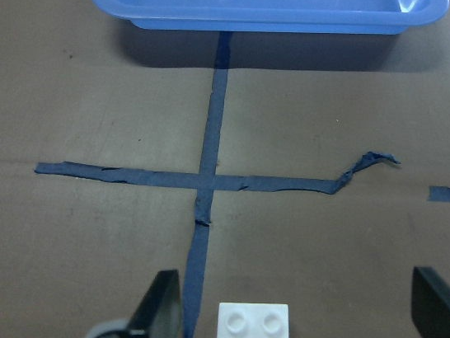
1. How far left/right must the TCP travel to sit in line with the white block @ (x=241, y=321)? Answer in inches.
I'd say 0.9 in to the left.
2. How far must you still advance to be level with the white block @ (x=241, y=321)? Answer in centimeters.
0.9 cm more.
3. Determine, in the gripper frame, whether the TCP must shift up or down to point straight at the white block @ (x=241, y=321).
It's down.
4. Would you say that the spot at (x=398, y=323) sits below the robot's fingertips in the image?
Yes.
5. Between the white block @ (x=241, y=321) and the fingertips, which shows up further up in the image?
The fingertips are further up in the image.
